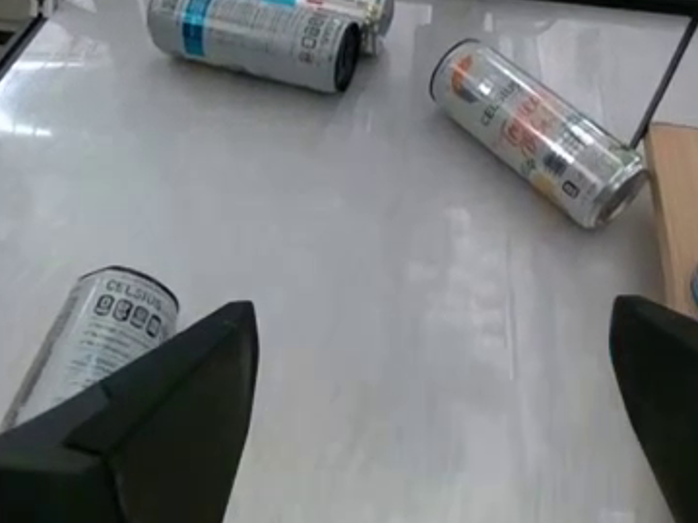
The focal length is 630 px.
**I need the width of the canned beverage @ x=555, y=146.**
Roughly 5.4 cm.

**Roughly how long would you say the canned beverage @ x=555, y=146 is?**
It's 15.9 cm long.

